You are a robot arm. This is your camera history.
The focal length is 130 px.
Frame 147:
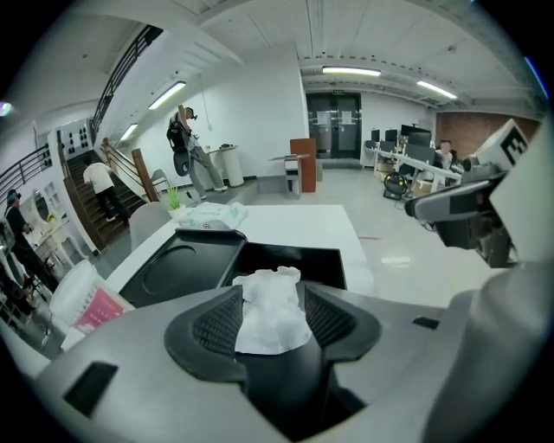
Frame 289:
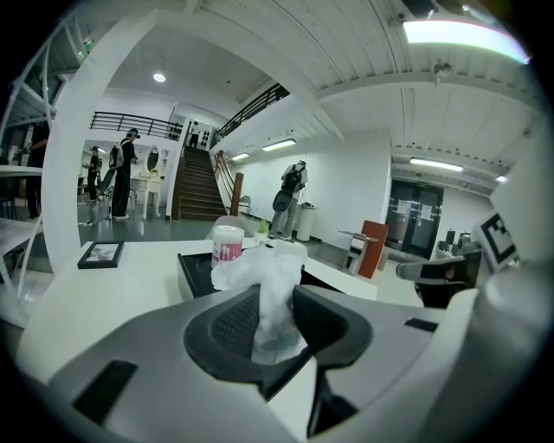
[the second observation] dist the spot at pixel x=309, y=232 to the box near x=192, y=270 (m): 2.747
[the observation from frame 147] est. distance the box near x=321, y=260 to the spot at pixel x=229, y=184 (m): 2.822
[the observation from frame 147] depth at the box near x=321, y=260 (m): 0.163
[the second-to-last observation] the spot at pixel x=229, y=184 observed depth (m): 2.646
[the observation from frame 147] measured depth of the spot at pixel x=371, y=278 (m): 0.169
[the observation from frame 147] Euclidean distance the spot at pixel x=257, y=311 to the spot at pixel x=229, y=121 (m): 3.104
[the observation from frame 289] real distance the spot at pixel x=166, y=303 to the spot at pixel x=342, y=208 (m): 2.904
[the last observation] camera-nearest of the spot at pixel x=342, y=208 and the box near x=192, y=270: box near x=192, y=270
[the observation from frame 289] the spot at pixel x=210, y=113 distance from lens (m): 5.098
